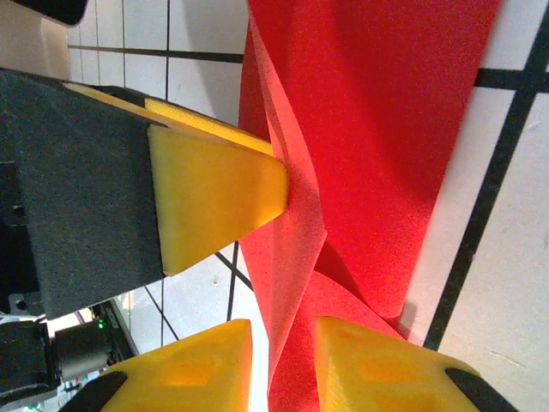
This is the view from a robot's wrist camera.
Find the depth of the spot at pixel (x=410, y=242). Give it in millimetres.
93 mm
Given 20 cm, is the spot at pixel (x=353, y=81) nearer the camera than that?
Yes
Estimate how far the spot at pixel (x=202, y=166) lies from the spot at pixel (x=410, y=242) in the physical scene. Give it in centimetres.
5.9 cm
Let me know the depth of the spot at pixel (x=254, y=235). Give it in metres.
0.151 m
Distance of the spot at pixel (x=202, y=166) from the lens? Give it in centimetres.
7.8 cm
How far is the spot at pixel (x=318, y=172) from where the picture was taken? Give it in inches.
4.6 in
